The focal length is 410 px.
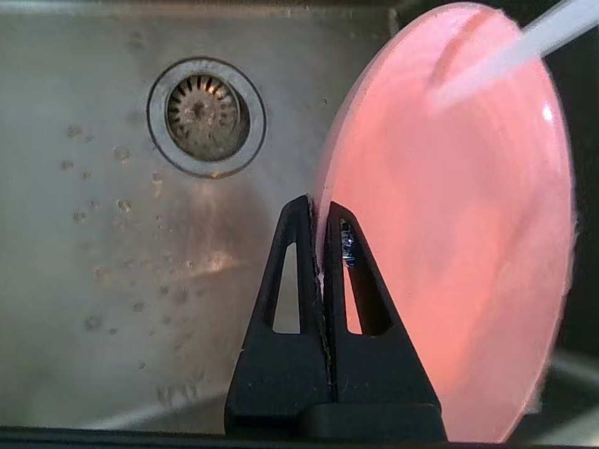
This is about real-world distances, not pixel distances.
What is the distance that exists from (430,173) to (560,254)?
8.8 centimetres

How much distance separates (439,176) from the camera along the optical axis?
7.80 inches

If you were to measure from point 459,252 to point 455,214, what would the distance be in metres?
0.019

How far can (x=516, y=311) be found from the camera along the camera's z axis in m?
0.217

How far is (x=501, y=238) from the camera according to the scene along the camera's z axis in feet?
0.726

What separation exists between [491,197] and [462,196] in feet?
0.066

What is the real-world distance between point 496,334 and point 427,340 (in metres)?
0.042

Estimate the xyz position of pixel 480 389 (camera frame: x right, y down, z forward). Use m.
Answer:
(0.086, 0.078, 0.197)

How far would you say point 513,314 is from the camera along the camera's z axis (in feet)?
0.711

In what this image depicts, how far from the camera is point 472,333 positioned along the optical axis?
0.212 meters

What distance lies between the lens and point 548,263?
221 mm

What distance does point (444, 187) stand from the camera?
0.659ft

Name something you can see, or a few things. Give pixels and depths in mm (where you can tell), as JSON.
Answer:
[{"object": "pink plate", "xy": [453, 230], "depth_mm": 206}, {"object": "drain strainer", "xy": [206, 116]}, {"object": "sink", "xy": [60, 249]}]

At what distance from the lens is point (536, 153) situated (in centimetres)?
21.5

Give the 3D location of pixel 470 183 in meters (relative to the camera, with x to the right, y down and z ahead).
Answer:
(0.085, -0.021, 0.209)
